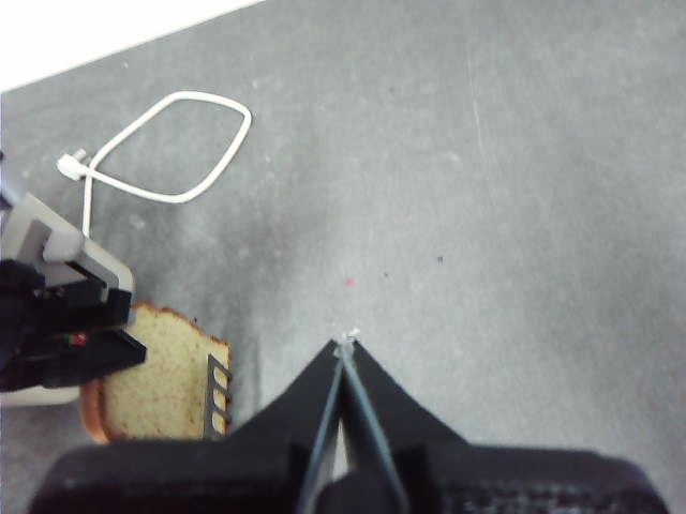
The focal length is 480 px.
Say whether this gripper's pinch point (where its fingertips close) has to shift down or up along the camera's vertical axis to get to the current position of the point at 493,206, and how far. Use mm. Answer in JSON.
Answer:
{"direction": "up", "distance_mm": 73}

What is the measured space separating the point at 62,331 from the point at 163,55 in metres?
0.58

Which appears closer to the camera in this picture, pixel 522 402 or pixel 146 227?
pixel 522 402

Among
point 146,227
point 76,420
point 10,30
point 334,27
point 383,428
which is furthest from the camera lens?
point 10,30

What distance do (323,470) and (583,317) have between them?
354 millimetres

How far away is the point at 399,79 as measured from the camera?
1.897 feet

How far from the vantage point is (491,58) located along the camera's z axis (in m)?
0.56

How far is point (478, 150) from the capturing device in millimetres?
498

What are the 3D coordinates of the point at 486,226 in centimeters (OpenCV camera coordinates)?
(12.6, -2.7, 45.3)

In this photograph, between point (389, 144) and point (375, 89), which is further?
point (375, 89)

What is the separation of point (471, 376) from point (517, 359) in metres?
0.04

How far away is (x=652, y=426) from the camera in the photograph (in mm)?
343

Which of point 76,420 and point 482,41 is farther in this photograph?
point 482,41

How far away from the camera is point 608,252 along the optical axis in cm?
41.2

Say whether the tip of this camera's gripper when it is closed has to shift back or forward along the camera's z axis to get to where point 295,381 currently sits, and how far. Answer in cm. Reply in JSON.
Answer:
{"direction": "back", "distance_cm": 3.3}

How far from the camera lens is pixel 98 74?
743 millimetres

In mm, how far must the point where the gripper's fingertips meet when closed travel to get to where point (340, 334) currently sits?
305

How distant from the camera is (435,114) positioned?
537 millimetres

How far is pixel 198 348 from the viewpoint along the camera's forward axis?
0.40 m

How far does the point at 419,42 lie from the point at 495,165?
0.22 meters

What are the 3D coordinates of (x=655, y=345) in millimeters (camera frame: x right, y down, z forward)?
(230, 68, 368)

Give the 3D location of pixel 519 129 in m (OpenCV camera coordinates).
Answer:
(0.172, -0.130, 0.499)

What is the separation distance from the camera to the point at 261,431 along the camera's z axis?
0.08m

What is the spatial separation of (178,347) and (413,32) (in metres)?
0.48

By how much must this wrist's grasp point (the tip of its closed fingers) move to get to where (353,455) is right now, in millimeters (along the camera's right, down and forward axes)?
(0, 18, -28)

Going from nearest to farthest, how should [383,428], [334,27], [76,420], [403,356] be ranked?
[383,428], [403,356], [76,420], [334,27]

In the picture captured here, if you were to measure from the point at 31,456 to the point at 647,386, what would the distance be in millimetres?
534
